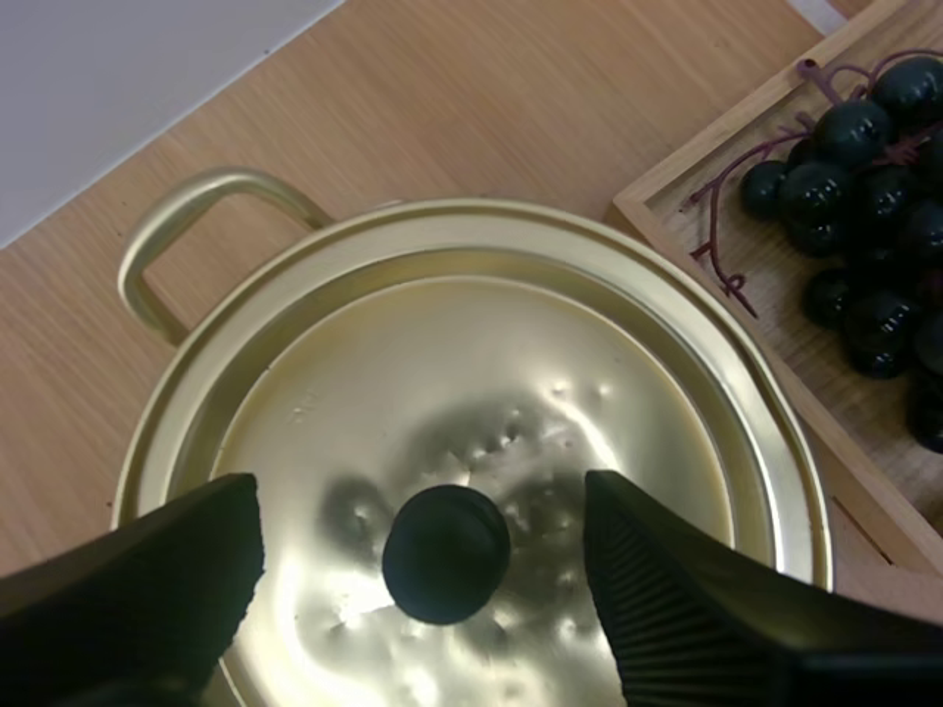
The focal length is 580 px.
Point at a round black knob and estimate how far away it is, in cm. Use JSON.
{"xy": [447, 553], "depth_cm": 11.1}
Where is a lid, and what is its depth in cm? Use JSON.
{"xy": [498, 349], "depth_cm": 14.7}
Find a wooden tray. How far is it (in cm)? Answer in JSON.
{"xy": [881, 477], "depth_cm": 18.1}
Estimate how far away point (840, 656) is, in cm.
4.8
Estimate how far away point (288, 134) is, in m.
0.238
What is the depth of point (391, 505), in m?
0.138
